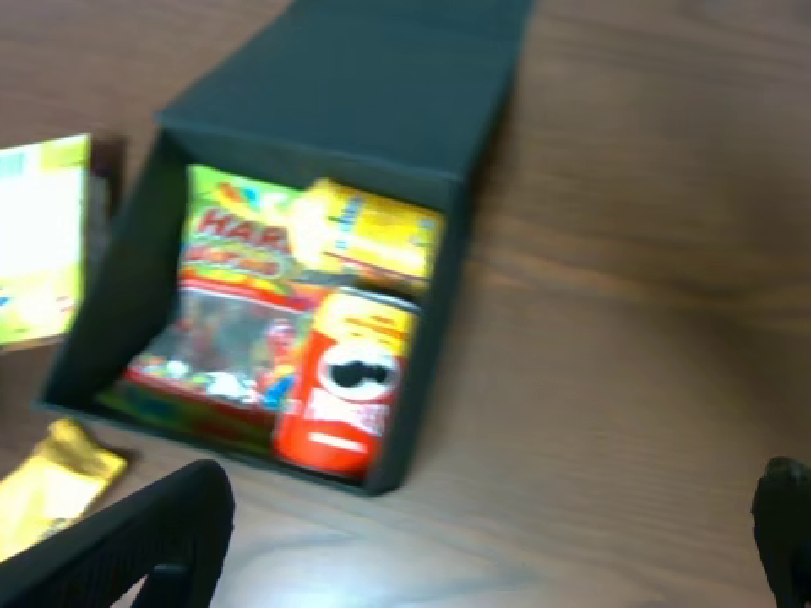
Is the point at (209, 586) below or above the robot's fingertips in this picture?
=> below
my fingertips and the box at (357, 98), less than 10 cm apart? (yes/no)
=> no
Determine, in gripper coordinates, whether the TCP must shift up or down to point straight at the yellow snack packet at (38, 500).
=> down
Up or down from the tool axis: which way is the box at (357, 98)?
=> up
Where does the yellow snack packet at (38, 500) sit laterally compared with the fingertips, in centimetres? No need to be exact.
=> left 28 cm
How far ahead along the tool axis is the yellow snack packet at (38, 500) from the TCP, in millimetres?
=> about 180 mm
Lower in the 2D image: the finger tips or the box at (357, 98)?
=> the finger tips
